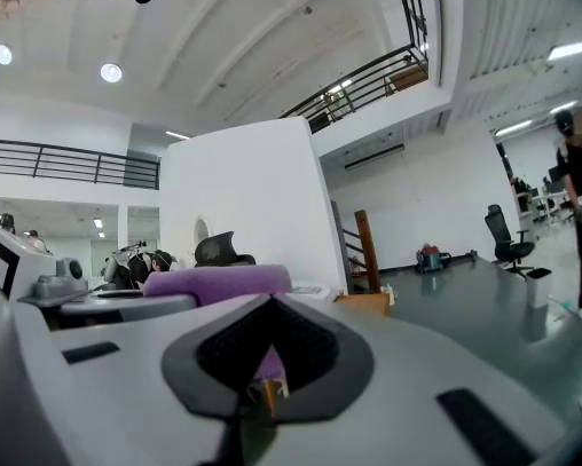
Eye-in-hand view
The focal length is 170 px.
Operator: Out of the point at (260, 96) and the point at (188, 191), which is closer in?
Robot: point at (188, 191)
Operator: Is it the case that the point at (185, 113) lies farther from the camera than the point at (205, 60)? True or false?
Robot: true
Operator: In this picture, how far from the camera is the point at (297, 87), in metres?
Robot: 4.47
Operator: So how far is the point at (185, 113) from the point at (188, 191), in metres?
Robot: 3.96
